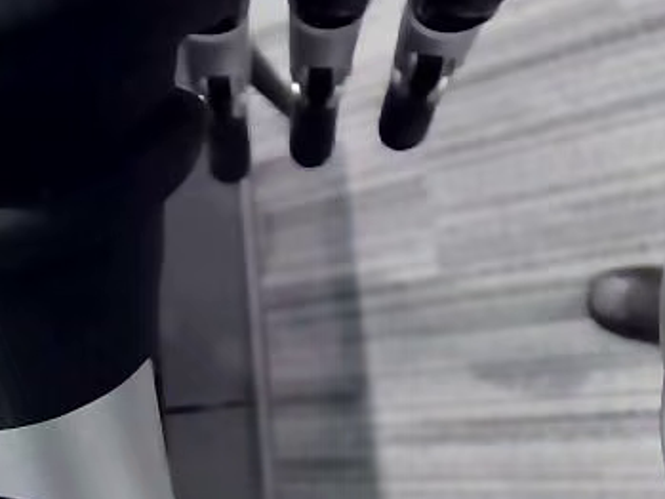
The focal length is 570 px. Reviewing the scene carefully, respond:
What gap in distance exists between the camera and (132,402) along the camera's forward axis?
70 millimetres

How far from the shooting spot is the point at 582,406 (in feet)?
1.892

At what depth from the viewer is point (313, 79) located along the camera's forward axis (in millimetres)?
141

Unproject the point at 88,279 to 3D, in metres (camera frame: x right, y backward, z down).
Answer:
(-0.025, -0.058, 0.003)

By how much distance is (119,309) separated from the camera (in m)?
0.063

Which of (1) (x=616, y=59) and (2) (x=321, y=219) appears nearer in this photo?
(1) (x=616, y=59)

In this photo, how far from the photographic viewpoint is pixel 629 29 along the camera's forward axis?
60.9cm

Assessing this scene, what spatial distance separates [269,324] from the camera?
2.414 ft

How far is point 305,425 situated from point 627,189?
432 millimetres

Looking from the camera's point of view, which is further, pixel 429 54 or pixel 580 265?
pixel 580 265

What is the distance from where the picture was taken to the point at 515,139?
639 millimetres

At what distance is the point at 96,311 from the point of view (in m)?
0.061

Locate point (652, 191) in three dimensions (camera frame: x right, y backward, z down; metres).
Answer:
(0.305, -0.577, -0.056)

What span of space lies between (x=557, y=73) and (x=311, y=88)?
1.849 ft

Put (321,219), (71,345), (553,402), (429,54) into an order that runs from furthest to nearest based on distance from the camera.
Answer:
(321,219)
(553,402)
(429,54)
(71,345)

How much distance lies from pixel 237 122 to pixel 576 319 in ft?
1.714

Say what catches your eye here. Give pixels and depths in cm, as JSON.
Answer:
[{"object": "wood-grain floor", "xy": [610, 61], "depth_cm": 61.2}]

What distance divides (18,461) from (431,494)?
0.624 metres
